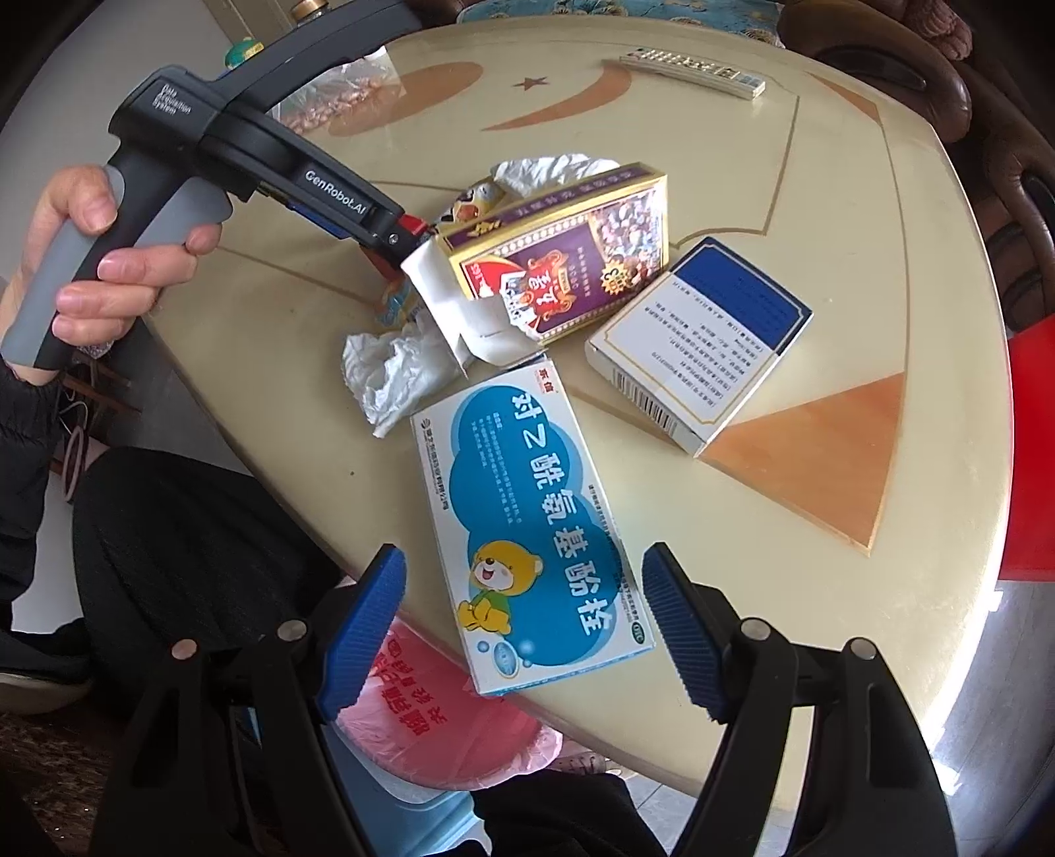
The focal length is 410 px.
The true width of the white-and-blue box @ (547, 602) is 0.060 m.
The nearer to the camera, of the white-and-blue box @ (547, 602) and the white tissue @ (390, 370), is the white-and-blue box.
